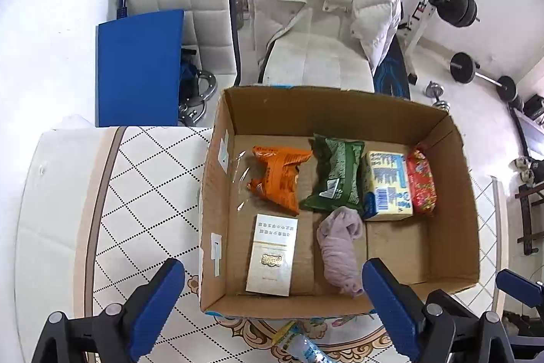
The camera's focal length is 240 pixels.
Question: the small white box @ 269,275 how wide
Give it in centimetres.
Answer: 5.5 centimetres

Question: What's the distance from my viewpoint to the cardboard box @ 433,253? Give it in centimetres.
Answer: 30.8 centimetres

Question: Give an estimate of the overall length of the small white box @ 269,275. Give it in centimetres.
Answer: 10.5 centimetres

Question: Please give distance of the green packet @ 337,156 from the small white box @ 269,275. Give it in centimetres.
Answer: 18.6 centimetres

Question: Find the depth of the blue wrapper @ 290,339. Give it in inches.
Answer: 10.8 inches

